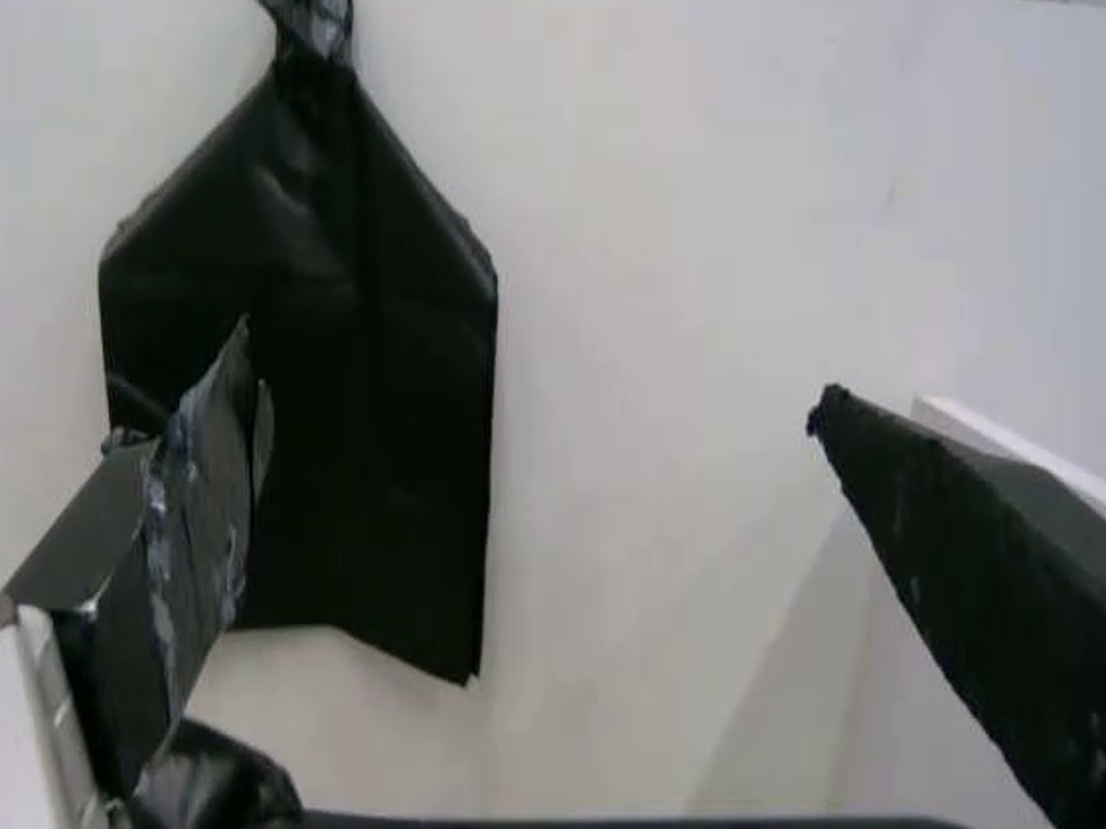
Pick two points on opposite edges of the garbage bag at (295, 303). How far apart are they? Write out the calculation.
Actual span ≈ 29.3 cm
Endpoints: (100, 295), (497, 312)
Span in pixels = √((497 - 100)² + (312 - 295)²) = 397 px
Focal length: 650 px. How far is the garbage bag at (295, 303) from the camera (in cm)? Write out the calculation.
Distance = focal length · actual span / span in pixels = 650 · 29.3 / 397 = 48.0 cm
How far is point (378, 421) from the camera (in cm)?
50.5
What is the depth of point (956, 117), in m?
0.488
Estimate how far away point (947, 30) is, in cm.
47.5
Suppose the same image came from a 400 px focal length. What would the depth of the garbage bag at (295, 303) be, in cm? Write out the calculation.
Distance = focal length · actual span / span in pixels = 400 · 29.3 / 397 = 29.5 cm
